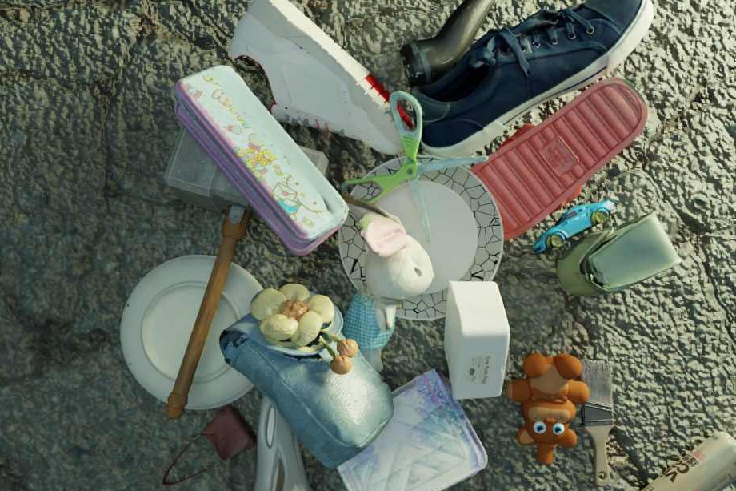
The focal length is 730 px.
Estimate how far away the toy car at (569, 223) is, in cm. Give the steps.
Endpoints: (532, 245), (614, 202)
Physical size ≈ 10.6 cm
Apparent size = √((614 − 532)² + (245 − 202)²) = 93 px
Distance from the camera = focal length × physical size ÷ apparent size = 730 × 10.6 ÷ 93 = 83.2 cm
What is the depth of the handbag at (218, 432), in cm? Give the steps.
Endpoints: (164, 485), (239, 410)
Physical size ≈ 12.3 cm
Apparent size = √((239 − 164)² + (485 − 410)²) = 106 px
Distance from the camera = focal length × physical size ÷ apparent size = 730 × 12.3 ÷ 106 = 84.7 cm
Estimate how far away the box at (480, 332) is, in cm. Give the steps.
Endpoints: (477, 281), (477, 398)
Physical size ≈ 12.9 cm
Apparent size = 398 − 281 = 117 px
Distance from the camera = focal length × physical size ÷ apparent size = 730 × 12.9 ÷ 117 = 80.5 cm
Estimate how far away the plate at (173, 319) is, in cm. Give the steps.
Endpoints: (193, 254), (193, 410)
Physical size ≈ 17.9 cm
Apparent size = 410 − 254 = 156 px
Distance from the camera = focal length × physical size ÷ apparent size = 730 × 17.9 ÷ 156 = 83.8 cm
